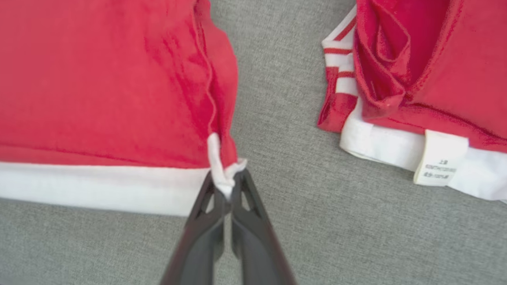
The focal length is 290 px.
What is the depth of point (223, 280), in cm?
18.0
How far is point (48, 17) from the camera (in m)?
0.184
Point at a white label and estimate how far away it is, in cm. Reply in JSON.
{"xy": [439, 159], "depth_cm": 16.0}
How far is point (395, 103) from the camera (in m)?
0.134
